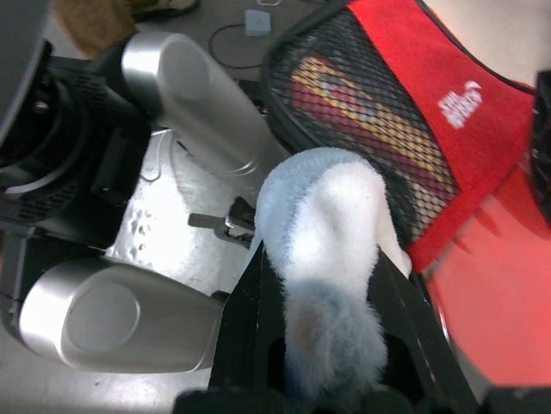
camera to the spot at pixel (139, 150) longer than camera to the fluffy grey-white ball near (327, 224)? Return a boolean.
true

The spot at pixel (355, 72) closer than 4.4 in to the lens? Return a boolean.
false

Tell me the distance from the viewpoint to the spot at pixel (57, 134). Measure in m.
0.236

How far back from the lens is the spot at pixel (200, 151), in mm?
397

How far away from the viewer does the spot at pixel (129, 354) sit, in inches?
11.3

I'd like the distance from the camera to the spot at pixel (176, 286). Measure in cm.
34.8

